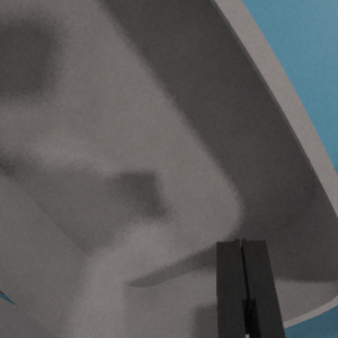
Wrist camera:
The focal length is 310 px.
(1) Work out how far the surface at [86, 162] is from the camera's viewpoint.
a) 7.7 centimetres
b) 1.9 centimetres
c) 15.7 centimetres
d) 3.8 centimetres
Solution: c)
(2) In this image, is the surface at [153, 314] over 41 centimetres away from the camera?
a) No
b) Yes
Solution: a)
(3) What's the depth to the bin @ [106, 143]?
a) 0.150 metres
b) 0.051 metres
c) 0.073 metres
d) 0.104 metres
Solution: a)
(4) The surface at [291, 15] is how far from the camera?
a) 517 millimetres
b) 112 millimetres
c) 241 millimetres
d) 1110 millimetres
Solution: b)
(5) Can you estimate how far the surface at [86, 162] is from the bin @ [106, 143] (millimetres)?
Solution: 17 millimetres
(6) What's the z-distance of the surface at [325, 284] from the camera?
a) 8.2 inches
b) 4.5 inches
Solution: b)
